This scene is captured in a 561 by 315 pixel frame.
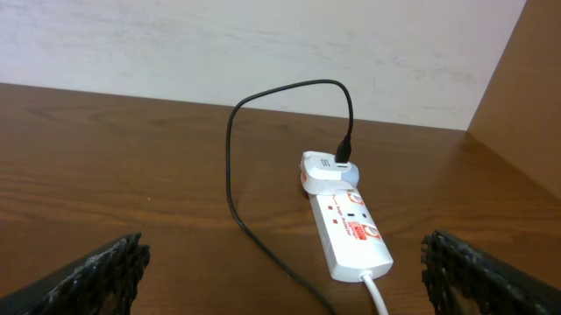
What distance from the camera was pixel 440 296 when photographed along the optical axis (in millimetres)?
82

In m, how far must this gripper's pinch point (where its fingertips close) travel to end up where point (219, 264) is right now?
0.20

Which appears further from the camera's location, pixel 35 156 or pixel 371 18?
pixel 371 18

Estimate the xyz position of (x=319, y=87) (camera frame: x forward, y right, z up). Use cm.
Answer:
(60.5, 8.8, 14.7)

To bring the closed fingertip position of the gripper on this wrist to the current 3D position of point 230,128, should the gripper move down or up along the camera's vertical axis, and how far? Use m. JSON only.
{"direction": "up", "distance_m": 0.083}

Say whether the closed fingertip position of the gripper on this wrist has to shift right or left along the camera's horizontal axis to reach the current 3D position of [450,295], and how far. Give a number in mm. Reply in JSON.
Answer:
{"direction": "right", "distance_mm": 48}

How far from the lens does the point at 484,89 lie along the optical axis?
0.64 meters

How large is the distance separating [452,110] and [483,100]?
68mm

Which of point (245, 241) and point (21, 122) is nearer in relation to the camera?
point (245, 241)

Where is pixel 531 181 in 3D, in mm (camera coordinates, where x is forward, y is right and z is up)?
(513, 462, -47)

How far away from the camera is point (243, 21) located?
1.723 feet

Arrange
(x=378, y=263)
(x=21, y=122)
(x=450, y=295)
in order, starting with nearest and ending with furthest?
(x=450, y=295), (x=378, y=263), (x=21, y=122)

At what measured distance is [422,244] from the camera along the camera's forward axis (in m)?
0.33

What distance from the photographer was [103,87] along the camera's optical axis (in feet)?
1.85

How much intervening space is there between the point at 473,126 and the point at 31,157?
0.85 metres

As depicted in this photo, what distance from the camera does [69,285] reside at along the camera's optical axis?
0.220ft

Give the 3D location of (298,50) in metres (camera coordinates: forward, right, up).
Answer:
(0.560, 0.041, 0.209)

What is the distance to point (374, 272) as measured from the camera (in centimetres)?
27.4

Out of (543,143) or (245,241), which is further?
(543,143)

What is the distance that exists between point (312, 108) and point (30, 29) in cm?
54.4

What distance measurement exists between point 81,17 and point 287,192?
1.569ft

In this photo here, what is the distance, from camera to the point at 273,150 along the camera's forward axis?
18.41 inches

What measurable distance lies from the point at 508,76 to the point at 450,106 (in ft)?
0.38

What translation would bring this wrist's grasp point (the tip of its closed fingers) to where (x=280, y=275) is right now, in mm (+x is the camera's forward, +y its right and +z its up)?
(177, 2, -79)

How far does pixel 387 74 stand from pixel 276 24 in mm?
255

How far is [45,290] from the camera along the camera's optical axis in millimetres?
62

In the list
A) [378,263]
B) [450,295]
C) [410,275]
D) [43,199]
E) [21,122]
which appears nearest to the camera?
[450,295]
